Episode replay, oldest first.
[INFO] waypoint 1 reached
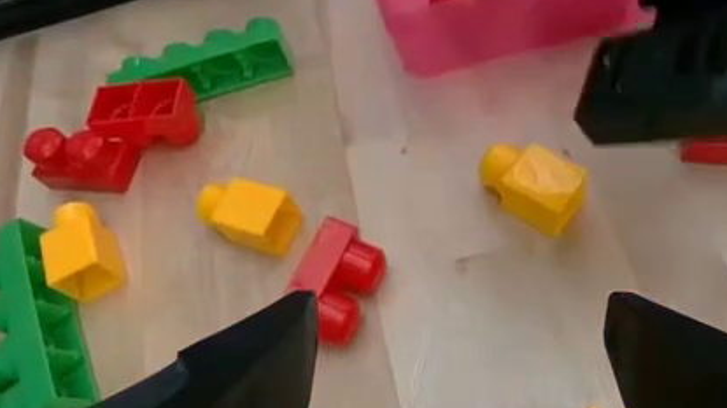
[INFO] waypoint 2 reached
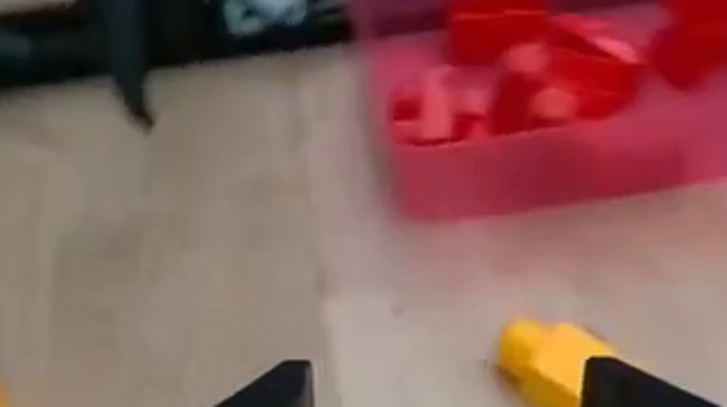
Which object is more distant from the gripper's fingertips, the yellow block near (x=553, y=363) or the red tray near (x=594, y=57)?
The red tray.
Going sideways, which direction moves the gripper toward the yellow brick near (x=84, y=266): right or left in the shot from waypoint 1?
Left.
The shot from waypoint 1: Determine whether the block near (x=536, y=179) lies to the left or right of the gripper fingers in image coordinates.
Right.
